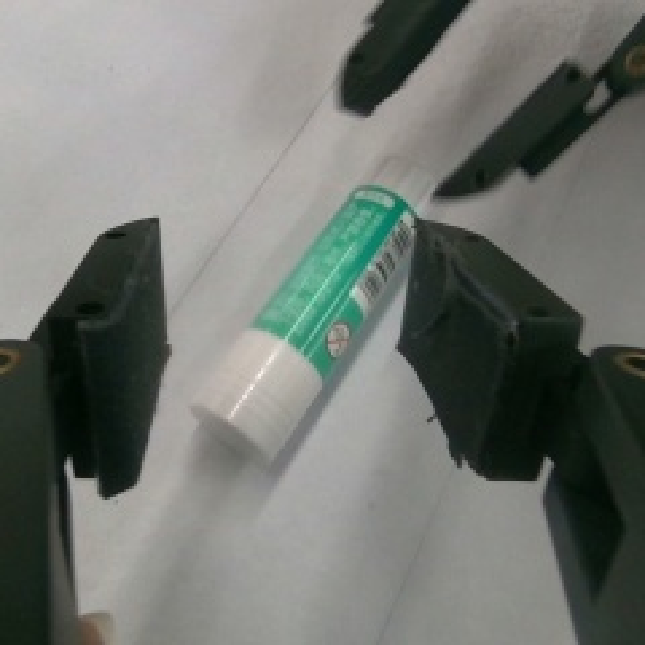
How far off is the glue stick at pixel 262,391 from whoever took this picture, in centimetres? The glue stick at pixel 262,391 sits about 14.5 cm away.
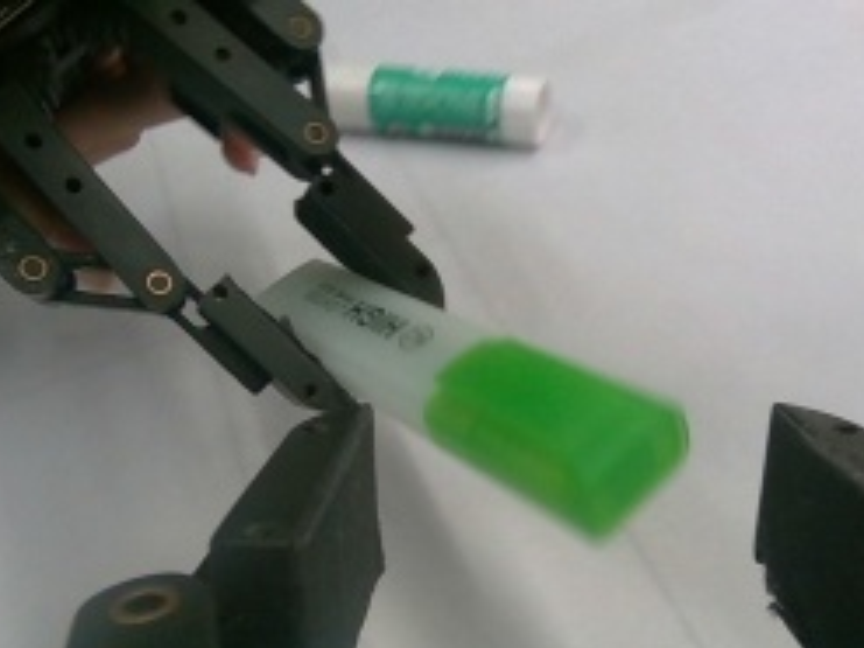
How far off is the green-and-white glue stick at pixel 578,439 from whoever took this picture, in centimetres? The green-and-white glue stick at pixel 578,439 sits about 11.7 cm away.
